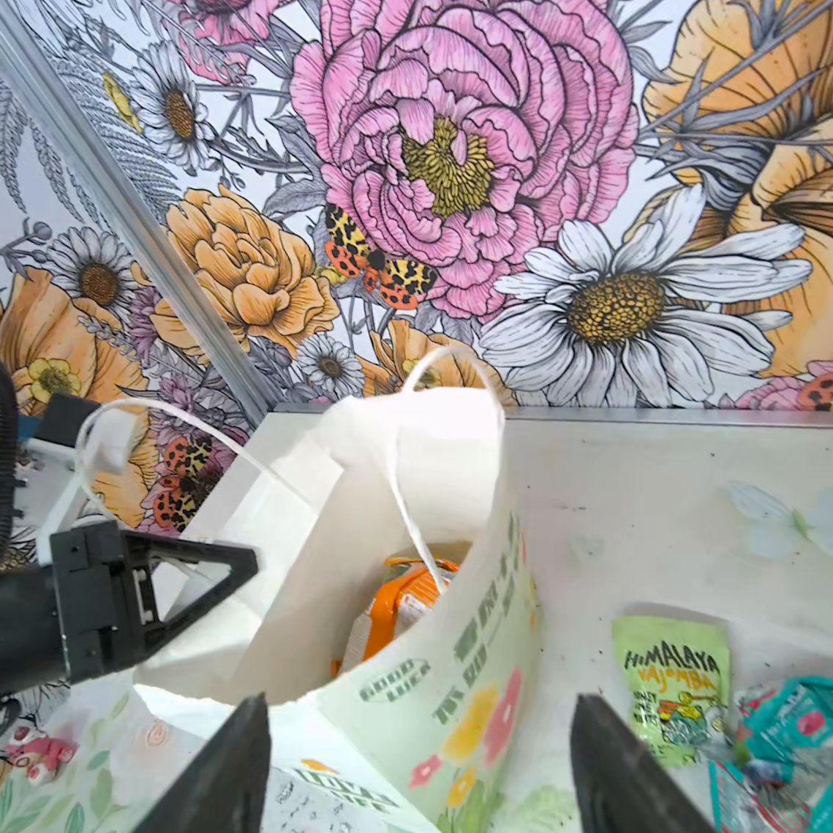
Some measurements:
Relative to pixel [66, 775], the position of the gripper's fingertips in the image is higher.
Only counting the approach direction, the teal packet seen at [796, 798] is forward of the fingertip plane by 4.3 inches.
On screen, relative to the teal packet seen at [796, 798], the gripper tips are higher.
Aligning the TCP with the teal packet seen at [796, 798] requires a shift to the right.
